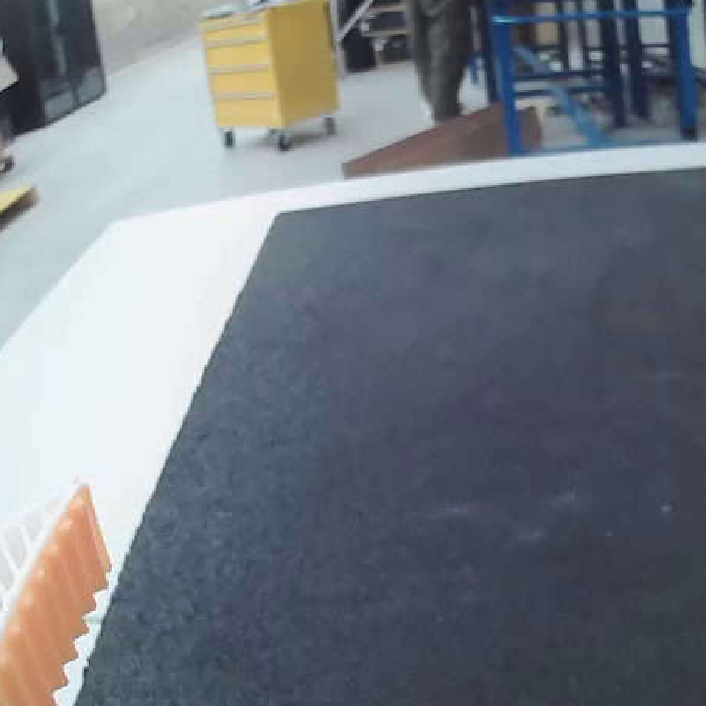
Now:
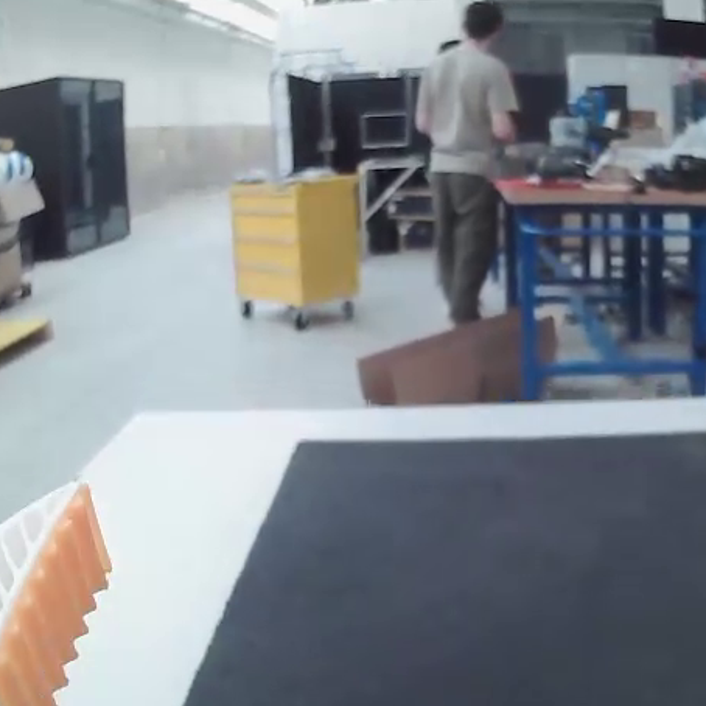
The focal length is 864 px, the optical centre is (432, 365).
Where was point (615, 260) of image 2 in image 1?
[593, 55]
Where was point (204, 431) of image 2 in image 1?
[181, 223]
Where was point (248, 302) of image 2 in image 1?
[229, 132]
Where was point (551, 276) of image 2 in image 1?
[530, 72]
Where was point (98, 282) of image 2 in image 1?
[79, 141]
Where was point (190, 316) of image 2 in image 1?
[173, 155]
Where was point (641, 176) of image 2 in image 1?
out of view
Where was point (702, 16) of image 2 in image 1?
out of view
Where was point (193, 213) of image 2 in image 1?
[167, 60]
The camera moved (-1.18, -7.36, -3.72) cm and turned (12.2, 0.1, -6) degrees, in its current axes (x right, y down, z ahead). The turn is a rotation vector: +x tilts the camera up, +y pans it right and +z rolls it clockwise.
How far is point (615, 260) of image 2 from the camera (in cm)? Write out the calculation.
Same point in image 1: (593, 55)
Lens distortion: too large to triangulate
Depth by eye ≈ 531.3 cm
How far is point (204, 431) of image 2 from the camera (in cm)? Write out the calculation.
Same point in image 1: (181, 223)
Lens distortion: too large to triangulate
Depth by eye ≈ 107.1 cm
